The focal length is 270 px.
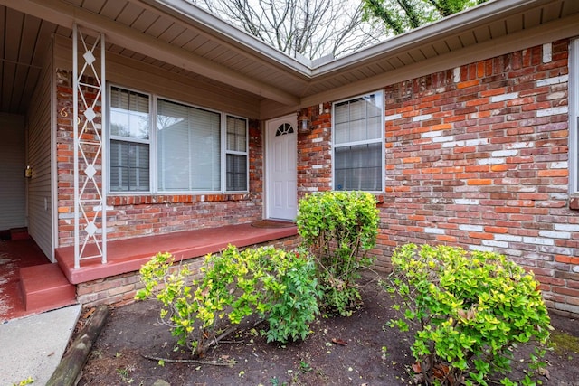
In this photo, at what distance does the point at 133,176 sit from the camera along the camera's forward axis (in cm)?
389

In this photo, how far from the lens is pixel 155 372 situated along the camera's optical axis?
1715 millimetres

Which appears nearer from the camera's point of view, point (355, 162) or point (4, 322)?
point (4, 322)

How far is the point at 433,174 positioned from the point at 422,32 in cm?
162

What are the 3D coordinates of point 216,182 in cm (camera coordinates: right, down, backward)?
(-132, -20, -491)

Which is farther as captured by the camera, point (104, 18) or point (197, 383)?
point (104, 18)

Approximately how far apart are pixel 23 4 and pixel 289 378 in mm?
3559

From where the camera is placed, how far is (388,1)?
929cm

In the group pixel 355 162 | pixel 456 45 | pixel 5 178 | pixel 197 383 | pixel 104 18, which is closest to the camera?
pixel 197 383

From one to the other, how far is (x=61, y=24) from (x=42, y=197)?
9.08ft

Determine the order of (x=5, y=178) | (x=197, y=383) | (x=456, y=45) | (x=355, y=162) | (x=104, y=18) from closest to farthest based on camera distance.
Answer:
(x=197, y=383) → (x=104, y=18) → (x=456, y=45) → (x=355, y=162) → (x=5, y=178)

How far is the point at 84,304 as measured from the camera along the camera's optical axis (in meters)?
2.50

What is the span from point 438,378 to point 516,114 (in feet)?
9.04

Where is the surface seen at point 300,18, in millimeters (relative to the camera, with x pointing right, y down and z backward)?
(418, -6456, -10031)

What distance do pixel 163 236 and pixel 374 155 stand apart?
11.0ft

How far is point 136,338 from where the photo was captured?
2123 mm

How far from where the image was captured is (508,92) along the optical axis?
2904mm

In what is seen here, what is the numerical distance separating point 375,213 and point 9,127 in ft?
25.3

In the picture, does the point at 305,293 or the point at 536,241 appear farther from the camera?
the point at 536,241

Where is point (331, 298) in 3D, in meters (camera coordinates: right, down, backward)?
(0.39, 0.98, -2.52)

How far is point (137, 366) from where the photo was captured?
1785mm

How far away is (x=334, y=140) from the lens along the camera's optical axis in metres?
4.44

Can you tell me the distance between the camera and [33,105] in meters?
4.82
